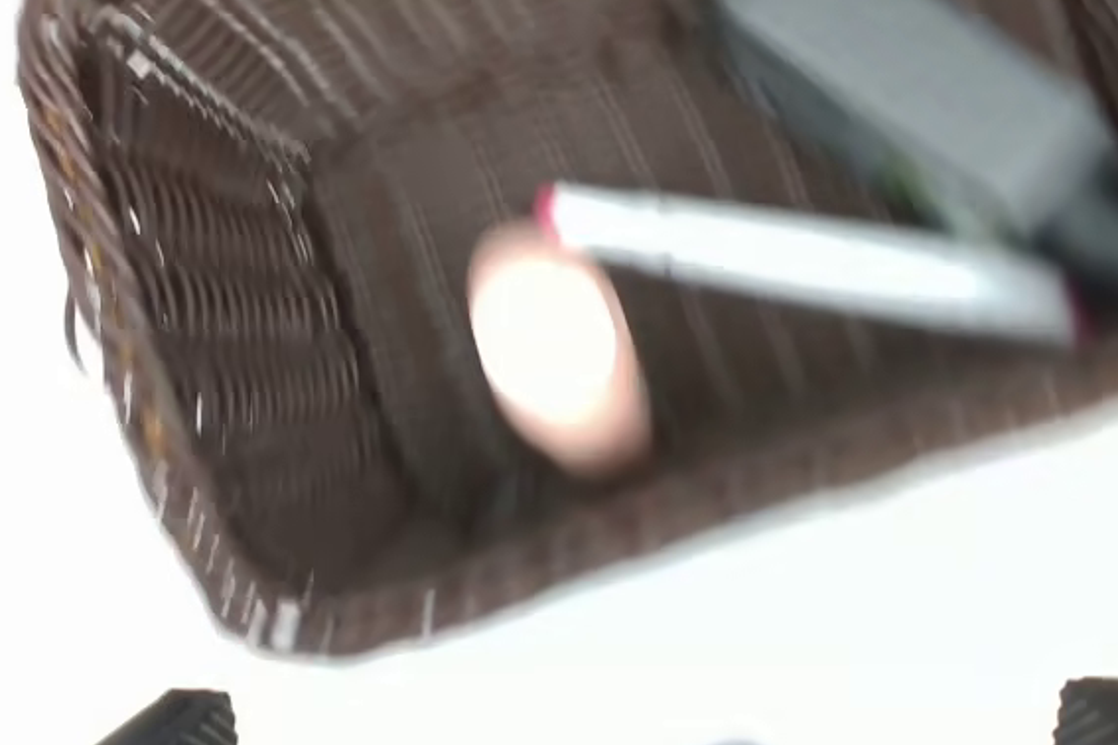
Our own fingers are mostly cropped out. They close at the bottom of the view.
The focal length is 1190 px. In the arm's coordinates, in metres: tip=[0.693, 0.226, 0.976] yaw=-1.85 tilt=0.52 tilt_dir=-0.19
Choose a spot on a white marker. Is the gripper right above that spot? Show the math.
White marker: pixel (894, 274)
Spot straight below the gripper: (658, 623)
Error right in the image ≈ 0.062 m
Error up in the image ≈ 0.091 m
Image right, in the arm's axes = (cos(yaw), sin(yaw)) = (cos(-1.85), sin(-1.85)) = (-0.276, -0.961)
Image up, in the arm's axes = (-sin(yaw), cos(yaw)) = (0.961, -0.276)
Move = error right × image right + error up × image up = 0.062 × (-0.276, -0.961) + 0.091 × (0.961, -0.276) = (0.070, -0.085) m
Target = tip + move = (0.693, 0.226) + (0.070, -0.085) = (0.763, 0.141) m
Distance to move = √(0.070² + (-0.085)²) = 0.110 m
Lined up (within 0.02 m)? 0.110 ≥ 0.02, so no
